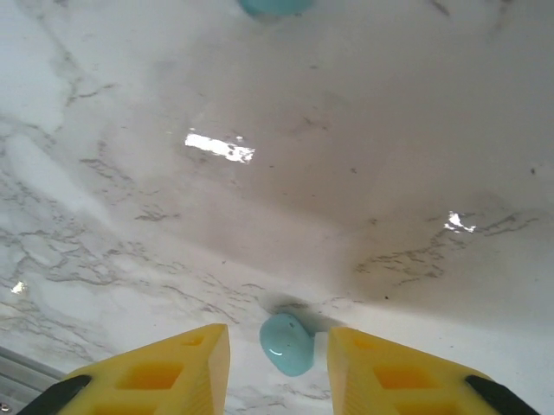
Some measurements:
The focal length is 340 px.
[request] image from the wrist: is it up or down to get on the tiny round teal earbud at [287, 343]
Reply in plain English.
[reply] Looks like down.
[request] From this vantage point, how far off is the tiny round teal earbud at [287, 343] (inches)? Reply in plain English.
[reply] I'd estimate 4.1 in.
